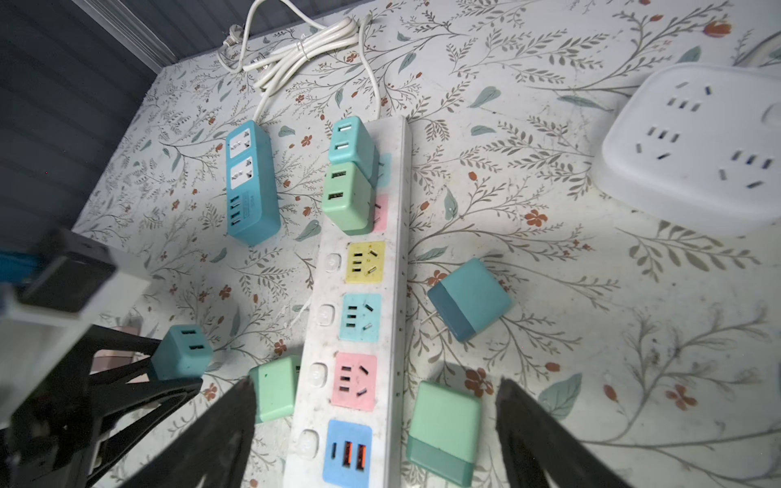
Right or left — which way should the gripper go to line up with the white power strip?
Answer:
Left.
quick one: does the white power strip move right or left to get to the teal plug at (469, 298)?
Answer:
Right.
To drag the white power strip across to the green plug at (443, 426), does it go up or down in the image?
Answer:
Down.
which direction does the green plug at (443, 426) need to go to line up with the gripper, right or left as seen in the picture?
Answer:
Left.
